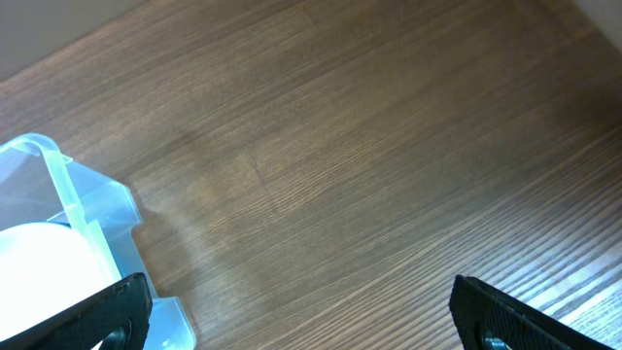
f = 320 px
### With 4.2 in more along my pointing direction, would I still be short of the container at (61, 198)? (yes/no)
Yes.

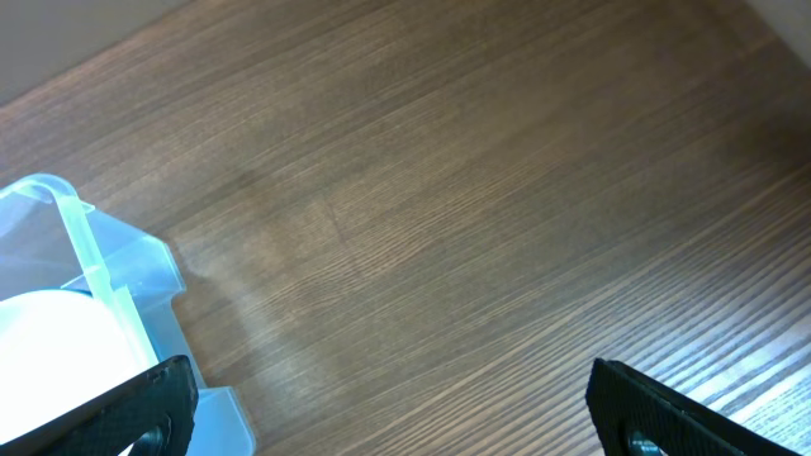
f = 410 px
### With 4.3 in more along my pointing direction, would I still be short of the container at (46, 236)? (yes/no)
Yes.

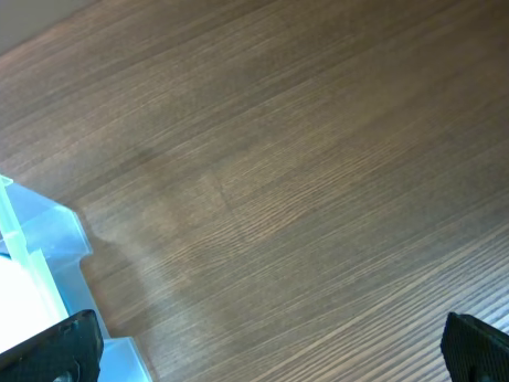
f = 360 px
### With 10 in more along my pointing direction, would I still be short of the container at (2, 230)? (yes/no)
No.

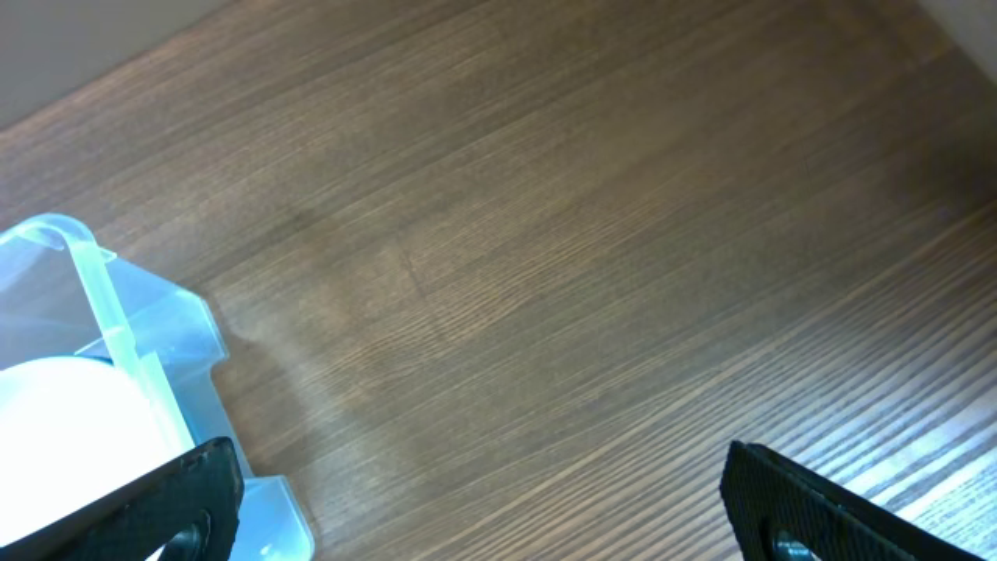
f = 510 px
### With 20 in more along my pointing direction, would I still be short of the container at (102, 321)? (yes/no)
No.

